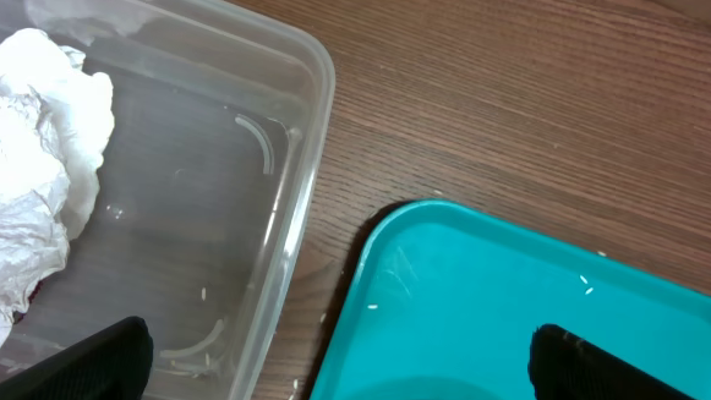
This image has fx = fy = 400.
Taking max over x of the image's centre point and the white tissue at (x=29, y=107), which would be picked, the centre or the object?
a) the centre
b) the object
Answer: a
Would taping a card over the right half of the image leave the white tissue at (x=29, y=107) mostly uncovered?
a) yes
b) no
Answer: a
